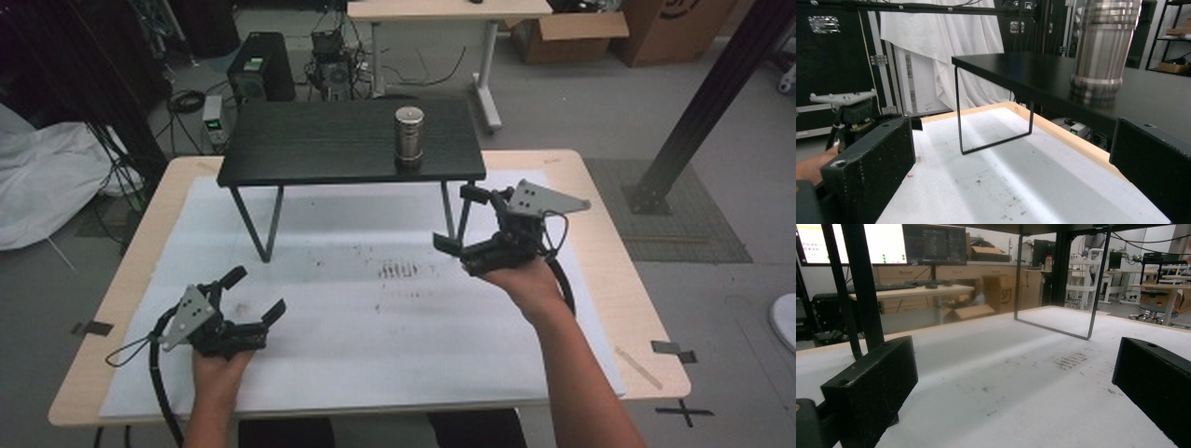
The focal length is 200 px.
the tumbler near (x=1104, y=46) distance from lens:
15.4 centimeters.
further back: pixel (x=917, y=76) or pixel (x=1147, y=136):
Pixel (x=917, y=76).
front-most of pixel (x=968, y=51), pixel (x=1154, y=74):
Pixel (x=1154, y=74).
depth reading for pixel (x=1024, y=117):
69.6 centimeters.
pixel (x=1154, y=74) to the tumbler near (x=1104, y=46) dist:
17.7 centimeters.
